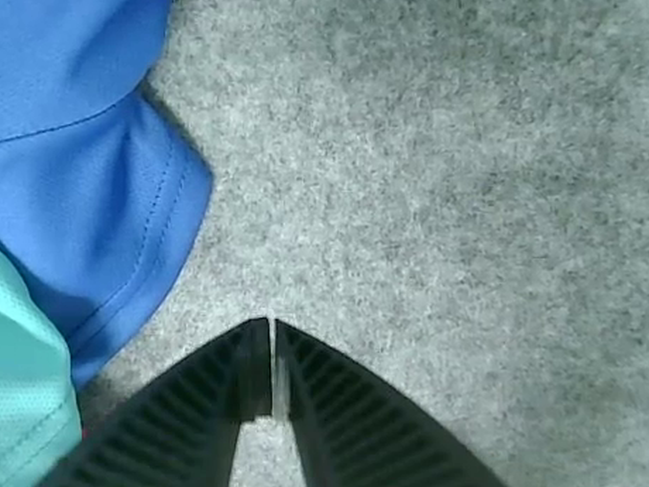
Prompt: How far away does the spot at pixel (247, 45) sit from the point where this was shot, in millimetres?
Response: 190 millimetres from the camera.

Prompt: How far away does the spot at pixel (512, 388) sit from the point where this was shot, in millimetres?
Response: 233 millimetres from the camera.

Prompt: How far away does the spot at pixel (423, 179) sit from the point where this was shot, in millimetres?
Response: 206 millimetres from the camera.

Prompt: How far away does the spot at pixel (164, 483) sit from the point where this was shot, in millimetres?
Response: 87 millimetres from the camera.

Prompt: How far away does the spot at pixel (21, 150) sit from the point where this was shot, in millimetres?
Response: 158 millimetres from the camera.

